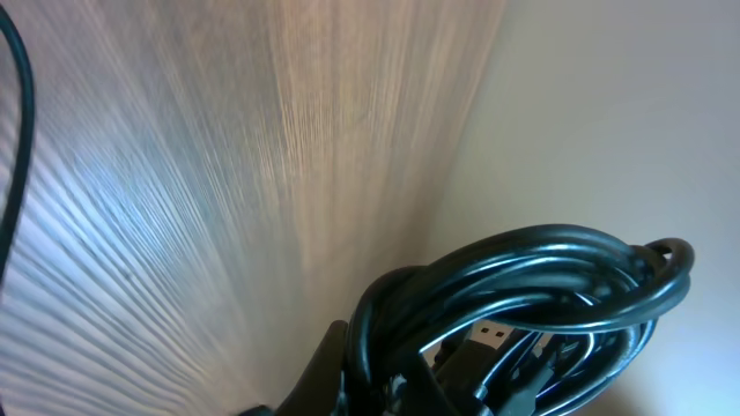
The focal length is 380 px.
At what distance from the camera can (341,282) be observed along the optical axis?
581 mm

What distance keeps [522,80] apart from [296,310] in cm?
45.7

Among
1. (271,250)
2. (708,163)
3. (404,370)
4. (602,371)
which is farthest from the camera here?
(708,163)

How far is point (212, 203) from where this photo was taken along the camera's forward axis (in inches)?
10.09

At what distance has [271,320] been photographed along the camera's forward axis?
0.45m

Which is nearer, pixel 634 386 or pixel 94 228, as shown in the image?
pixel 94 228

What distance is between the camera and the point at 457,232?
0.85 m

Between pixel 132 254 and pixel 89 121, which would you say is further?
pixel 132 254

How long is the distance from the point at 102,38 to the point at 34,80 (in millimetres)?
29

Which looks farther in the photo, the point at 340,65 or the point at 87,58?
the point at 340,65

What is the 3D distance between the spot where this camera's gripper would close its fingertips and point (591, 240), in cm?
6.5

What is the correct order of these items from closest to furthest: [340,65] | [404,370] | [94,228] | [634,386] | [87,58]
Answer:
1. [404,370]
2. [87,58]
3. [94,228]
4. [340,65]
5. [634,386]

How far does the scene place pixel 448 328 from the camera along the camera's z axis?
0.295 ft

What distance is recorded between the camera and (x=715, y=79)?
1.331ft

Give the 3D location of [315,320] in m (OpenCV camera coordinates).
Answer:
(-0.086, 0.173, 0.581)

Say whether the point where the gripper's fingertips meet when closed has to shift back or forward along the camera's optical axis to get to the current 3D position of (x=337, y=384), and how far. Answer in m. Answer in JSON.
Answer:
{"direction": "back", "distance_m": 0.032}

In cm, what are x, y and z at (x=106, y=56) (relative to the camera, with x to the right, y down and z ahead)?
(-11.1, -6.4, 15.6)

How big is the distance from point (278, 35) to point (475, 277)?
0.636 feet

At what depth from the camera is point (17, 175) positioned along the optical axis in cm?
15.4

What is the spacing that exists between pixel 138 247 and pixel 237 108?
104 millimetres

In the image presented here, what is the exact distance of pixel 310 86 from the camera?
0.885 feet

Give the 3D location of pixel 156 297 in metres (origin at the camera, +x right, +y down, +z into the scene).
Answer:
(-0.151, 0.062, 0.262)

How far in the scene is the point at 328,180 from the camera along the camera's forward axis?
36.9cm

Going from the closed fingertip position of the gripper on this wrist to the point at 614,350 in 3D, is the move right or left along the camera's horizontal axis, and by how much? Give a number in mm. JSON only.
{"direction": "right", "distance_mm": 71}

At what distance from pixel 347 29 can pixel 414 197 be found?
0.40m

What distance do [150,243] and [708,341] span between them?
2.638 feet

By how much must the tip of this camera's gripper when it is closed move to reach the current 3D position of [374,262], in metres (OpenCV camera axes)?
(0.007, 0.062, 0.574)
